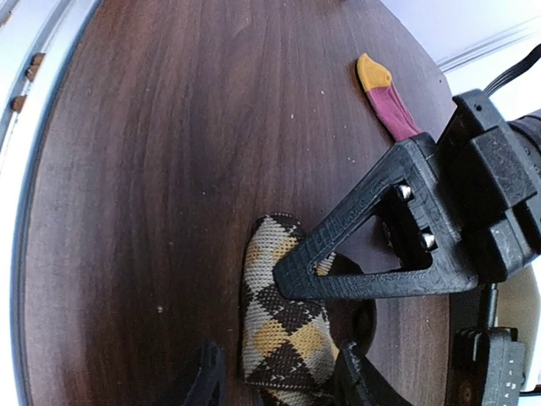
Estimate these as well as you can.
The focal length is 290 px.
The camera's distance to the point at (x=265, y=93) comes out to 0.170 meters.
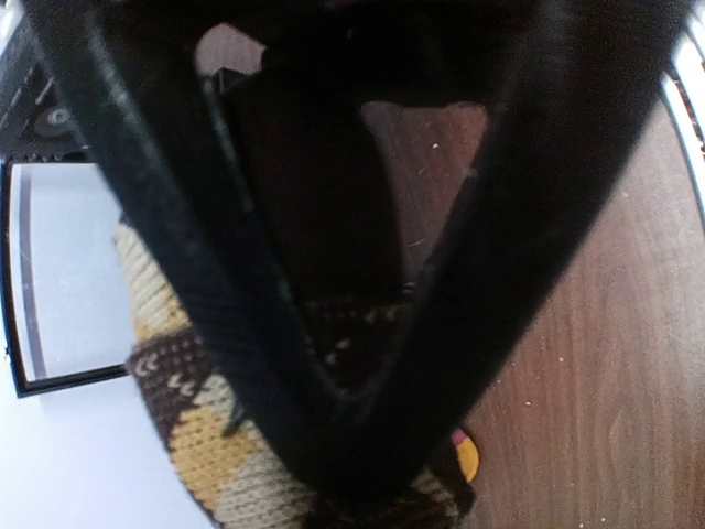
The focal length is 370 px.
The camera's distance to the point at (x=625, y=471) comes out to 0.229 meters.
